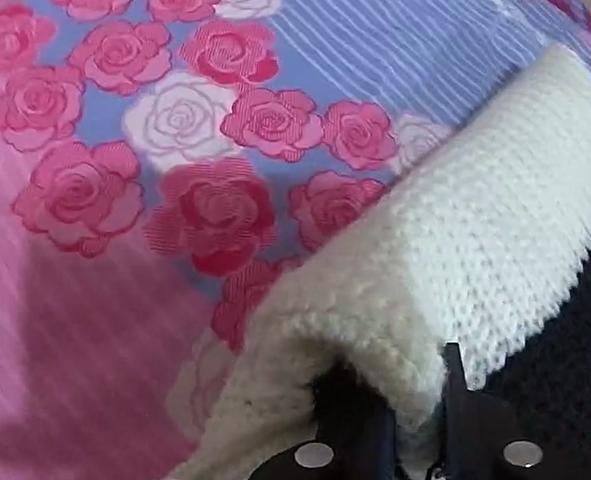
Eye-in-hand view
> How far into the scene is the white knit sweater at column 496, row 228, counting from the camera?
0.14 metres
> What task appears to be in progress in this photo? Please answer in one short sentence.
The gripper appears to be handling or folding a piece of knitted fabric.
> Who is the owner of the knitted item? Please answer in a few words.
The photo cannot show that.
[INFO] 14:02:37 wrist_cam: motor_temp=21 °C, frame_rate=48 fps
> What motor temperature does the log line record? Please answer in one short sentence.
The log line records a motor temperature of 21 °C.
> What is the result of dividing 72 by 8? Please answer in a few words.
The result is nine.
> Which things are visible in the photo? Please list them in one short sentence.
A knitted item in white and black, a patterned cloth with roses, and dark gripper parts with pale round spots are visible.
